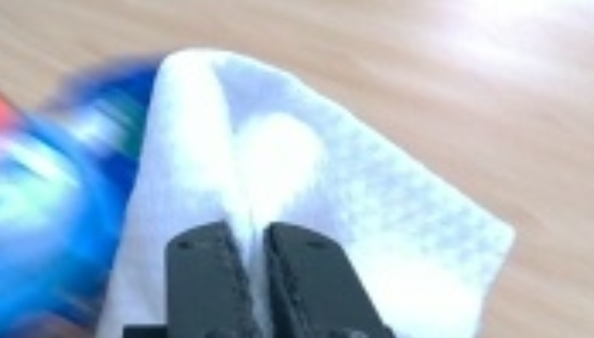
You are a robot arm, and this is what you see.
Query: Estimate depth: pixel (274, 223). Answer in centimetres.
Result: 11.7 cm
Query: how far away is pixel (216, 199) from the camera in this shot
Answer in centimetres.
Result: 11.9 cm
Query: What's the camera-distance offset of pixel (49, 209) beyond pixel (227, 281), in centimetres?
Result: 16.8 cm
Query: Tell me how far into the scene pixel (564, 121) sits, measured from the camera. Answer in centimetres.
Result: 33.1 cm
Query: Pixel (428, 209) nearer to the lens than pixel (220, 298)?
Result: No
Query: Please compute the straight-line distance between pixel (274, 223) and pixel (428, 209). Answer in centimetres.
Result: 4.5 cm
